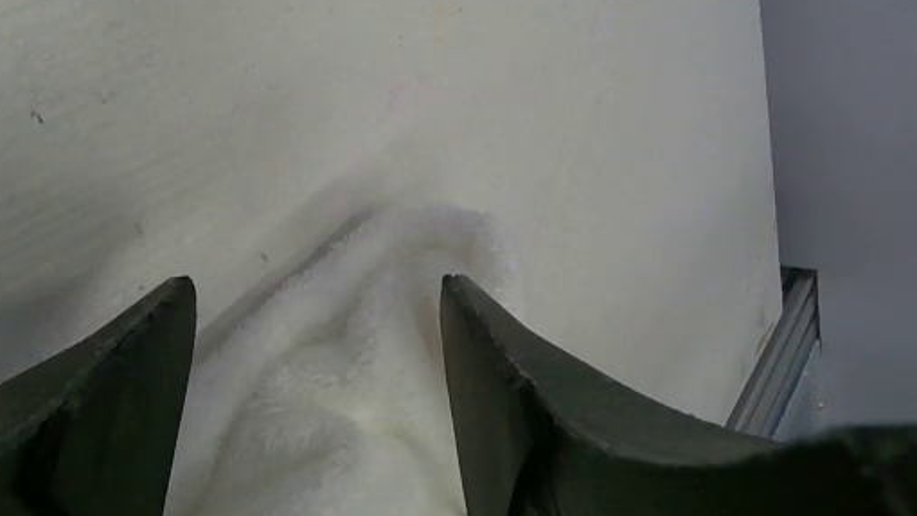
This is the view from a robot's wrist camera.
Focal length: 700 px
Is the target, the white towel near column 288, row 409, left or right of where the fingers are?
left
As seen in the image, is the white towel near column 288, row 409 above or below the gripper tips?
below
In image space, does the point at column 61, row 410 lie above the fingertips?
no
